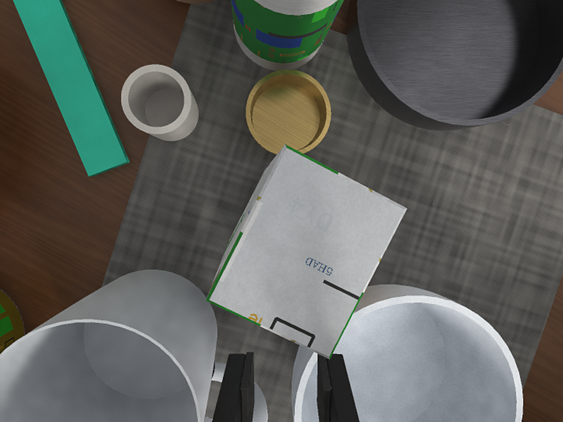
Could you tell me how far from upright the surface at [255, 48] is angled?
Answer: 0°.
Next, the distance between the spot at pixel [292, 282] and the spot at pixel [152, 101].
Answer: 0.168 metres.
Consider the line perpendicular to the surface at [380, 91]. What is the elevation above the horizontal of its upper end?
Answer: 2°.
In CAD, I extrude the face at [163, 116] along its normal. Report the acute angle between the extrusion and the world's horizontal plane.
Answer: 90°.
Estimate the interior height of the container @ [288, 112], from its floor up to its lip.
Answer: 0.015 metres.
